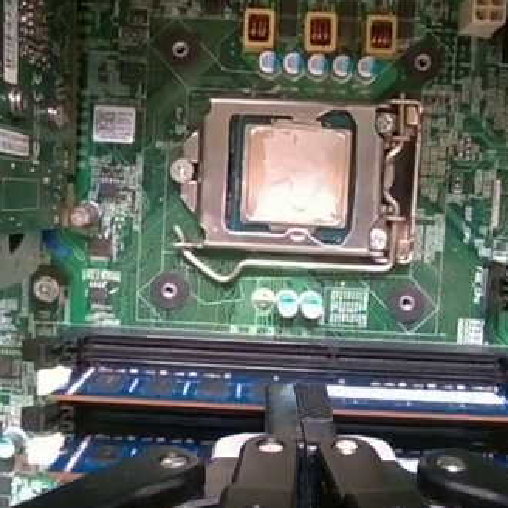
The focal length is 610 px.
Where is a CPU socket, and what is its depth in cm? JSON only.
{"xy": [310, 180], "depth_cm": 18.6}
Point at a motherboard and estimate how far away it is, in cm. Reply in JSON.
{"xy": [243, 101], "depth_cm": 18.6}
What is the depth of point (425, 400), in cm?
17.8
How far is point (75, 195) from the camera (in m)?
0.191
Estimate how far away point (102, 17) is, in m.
0.188
